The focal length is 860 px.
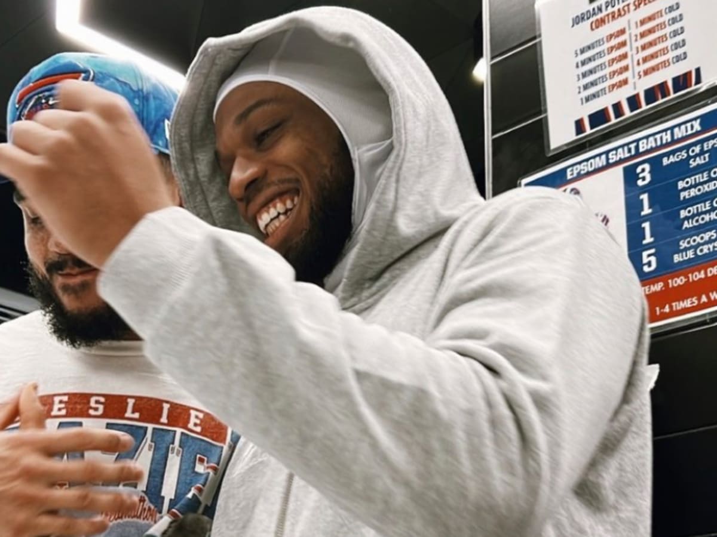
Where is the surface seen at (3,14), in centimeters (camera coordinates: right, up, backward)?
(-137, 98, -333)

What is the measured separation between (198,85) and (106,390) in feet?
1.57

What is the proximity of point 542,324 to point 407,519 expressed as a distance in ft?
0.57

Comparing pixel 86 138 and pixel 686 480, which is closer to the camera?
pixel 86 138

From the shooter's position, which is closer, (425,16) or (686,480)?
(686,480)

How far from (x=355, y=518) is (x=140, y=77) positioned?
965 mm

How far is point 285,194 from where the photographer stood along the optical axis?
116cm

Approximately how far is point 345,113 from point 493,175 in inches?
21.9

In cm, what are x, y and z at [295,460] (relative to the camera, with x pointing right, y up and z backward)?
(-4, -12, -56)

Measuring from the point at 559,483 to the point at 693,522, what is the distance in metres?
0.73

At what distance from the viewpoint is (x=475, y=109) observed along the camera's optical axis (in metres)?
4.04

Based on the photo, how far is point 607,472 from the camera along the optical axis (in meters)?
0.75

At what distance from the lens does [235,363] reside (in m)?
0.55

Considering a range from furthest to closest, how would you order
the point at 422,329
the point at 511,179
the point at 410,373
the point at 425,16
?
the point at 425,16 > the point at 511,179 > the point at 422,329 > the point at 410,373

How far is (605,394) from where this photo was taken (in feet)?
2.14

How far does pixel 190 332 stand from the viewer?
56 centimetres

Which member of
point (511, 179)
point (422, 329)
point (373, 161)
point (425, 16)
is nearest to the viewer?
point (422, 329)

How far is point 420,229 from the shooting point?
95cm

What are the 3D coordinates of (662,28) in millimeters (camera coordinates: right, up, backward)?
(527, 416, -1494)

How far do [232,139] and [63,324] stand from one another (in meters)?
0.37

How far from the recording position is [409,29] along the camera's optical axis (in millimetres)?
3473

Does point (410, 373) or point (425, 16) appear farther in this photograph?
point (425, 16)

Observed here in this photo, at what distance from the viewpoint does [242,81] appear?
1.22 m
